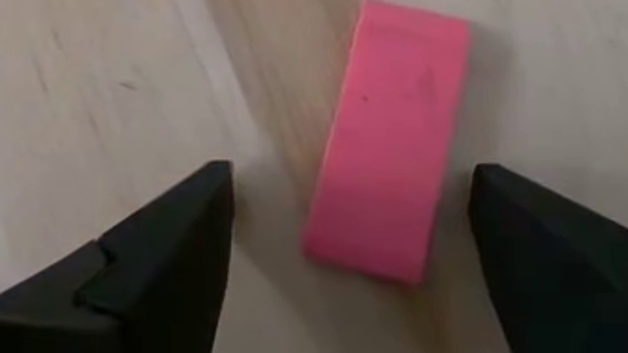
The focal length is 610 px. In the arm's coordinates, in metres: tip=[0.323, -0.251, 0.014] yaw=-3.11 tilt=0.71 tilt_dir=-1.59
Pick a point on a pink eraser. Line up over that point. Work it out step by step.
Pink eraser: pixel (388, 139)
Where the gripper would land: (353, 200)
Error right in the image ≈ 0.004 m
Error up in the image ≈ 0.009 m
Image right, in the arm's axes = (cos(yaw), sin(yaw)) = (cos(-3.11), sin(-3.11)) = (-1.000, -0.032)
Image up, in the arm's axes = (-sin(yaw), cos(yaw)) = (0.032, -1.000)
Move = error right × image right + error up × image up = 0.004 × (-1.000, -0.032) + 0.009 × (0.032, -1.000) = (-0.004, -0.009) m
Target = tip + move = (0.323, -0.251) + (-0.004, -0.009) = (0.319, -0.260) m
Distance to move = √((-0.004)² + (-0.009)²) = 0.010 m
Lined up to begin with (within 0.02 m)? 0.010 < 0.02, so yes
